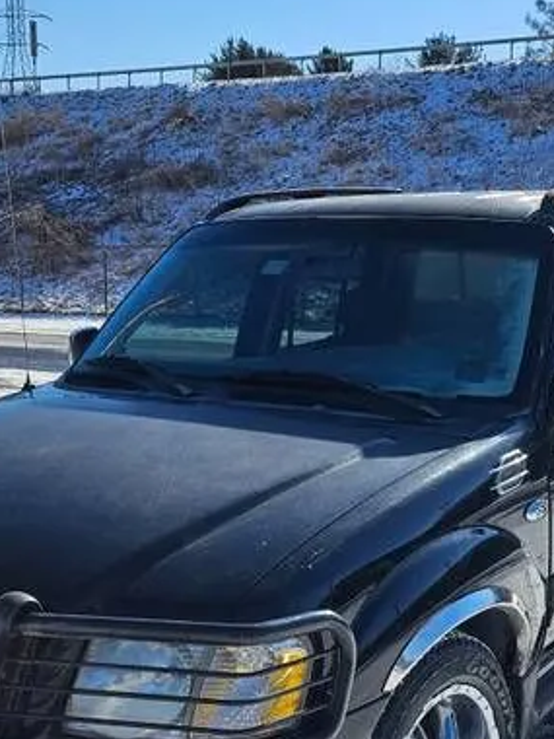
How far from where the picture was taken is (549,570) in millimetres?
3543

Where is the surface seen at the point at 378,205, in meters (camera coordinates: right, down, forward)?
(0.35, -0.56, 4.37)

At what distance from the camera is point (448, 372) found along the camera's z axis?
3.73 meters

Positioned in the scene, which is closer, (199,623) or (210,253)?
(199,623)

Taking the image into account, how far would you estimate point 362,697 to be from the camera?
259cm

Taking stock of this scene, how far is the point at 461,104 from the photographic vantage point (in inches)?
1602

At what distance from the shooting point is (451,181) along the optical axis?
34.8m

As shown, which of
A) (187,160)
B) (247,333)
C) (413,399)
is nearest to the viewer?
(413,399)

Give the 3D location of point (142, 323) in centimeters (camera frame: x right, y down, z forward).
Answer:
(-48, -16, 443)

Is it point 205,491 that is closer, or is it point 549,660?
point 205,491

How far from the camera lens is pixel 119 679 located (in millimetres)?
2436

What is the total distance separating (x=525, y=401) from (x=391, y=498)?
2.75 ft

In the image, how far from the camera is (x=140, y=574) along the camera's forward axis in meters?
2.55

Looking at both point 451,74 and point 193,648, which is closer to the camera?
point 193,648

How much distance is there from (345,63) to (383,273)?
48.5 m

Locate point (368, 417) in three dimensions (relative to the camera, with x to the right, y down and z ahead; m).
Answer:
(0.26, 0.14, 3.51)

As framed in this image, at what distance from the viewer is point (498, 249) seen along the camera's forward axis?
398 centimetres

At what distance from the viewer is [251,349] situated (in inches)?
165

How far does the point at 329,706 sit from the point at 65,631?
22.3 inches

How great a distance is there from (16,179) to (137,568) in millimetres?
39164

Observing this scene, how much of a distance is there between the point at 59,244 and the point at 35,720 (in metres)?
31.1

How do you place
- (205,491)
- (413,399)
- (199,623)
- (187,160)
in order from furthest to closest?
(187,160) > (413,399) > (205,491) > (199,623)

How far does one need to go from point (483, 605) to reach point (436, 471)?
358 millimetres
